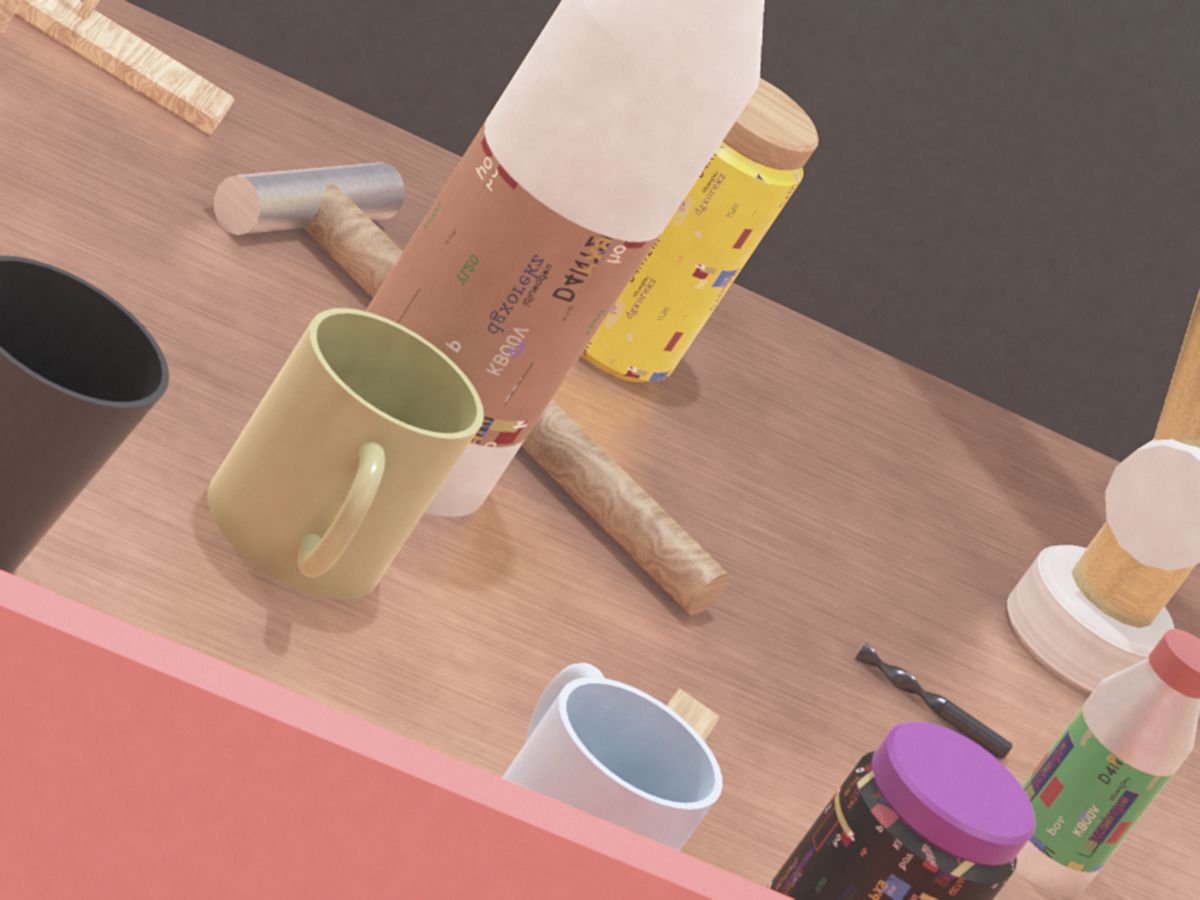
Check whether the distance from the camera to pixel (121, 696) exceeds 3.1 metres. No
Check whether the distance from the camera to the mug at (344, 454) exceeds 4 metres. No
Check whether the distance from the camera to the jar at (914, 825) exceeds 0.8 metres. Yes
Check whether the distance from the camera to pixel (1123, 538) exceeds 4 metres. No
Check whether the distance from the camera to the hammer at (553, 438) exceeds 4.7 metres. No
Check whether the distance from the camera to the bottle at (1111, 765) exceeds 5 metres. No
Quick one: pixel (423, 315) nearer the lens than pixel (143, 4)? Yes
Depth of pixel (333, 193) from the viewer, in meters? It's 2.2 metres away.
